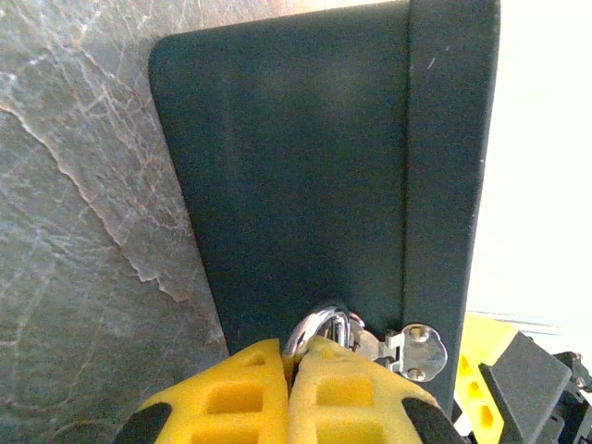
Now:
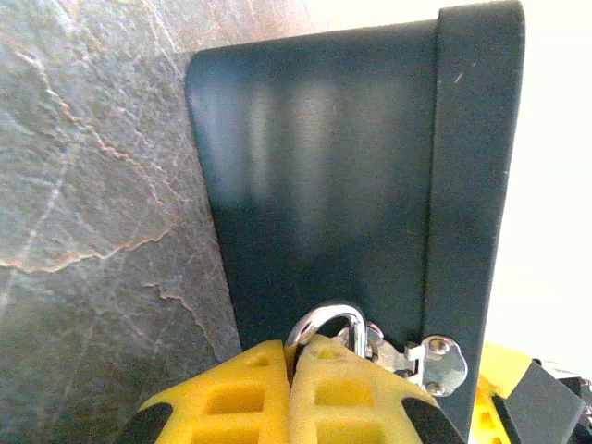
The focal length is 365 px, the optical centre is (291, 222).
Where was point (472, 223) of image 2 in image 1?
moved
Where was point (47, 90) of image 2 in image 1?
out of view
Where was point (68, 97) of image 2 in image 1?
out of view
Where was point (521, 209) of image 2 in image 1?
[512, 155]
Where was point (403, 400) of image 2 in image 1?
on the gripper
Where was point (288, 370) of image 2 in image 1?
on the gripper
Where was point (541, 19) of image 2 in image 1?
out of view
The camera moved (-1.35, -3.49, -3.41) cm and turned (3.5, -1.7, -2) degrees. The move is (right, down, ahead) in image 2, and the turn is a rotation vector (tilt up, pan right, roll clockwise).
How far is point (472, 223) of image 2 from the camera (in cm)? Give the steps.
Same point in image 1: it moved, so can't triangulate
Depth: about 8.0 cm
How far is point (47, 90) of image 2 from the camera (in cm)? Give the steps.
Same point in image 1: out of view, so can't triangulate
Depth: about 5.9 cm
